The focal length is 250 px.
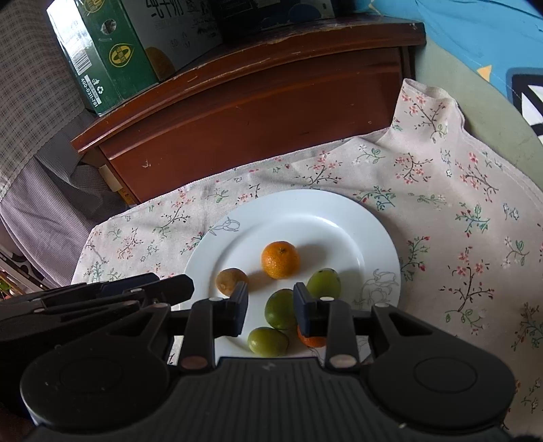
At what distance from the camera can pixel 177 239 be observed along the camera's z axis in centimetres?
30.6

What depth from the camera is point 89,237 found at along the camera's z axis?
1.238 feet

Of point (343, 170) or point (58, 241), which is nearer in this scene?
point (343, 170)

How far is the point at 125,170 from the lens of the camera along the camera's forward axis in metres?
0.332

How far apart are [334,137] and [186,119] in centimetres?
19.3

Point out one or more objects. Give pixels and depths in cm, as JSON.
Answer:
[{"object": "white plate", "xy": [356, 218], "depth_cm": 23.1}, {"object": "green fruit", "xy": [280, 308], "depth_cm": 17.9}]

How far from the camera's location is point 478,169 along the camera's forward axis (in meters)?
0.165

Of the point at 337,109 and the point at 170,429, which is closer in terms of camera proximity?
the point at 170,429

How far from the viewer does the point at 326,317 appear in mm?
93

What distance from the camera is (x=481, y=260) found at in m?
0.170

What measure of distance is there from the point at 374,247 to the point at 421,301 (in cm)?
6.4

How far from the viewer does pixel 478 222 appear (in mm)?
188

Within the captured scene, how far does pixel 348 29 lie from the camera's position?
0.631 ft

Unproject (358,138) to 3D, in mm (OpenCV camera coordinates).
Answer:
(117, -118, 302)

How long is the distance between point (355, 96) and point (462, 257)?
219mm

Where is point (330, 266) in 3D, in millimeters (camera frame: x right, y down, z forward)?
(55, 33, 219)

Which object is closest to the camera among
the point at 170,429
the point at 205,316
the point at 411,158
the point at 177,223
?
the point at 170,429

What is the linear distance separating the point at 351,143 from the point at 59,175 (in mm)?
572
